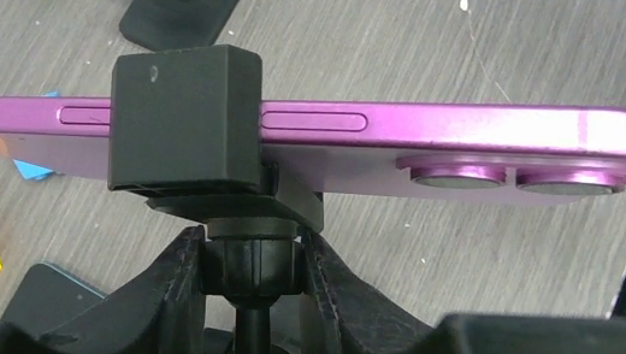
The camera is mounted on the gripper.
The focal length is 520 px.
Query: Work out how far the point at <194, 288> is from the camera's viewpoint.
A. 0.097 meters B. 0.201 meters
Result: A
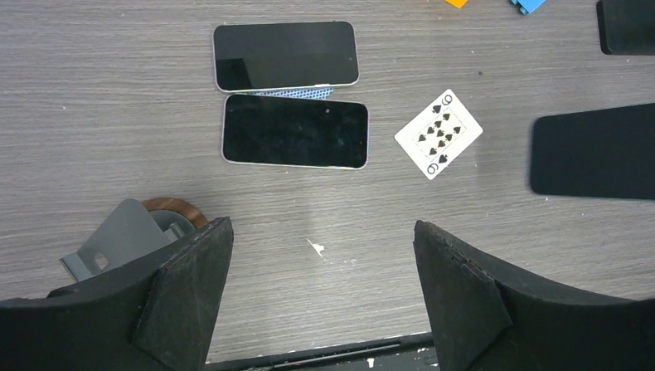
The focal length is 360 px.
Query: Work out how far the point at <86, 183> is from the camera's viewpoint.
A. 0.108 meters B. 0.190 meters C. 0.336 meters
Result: C
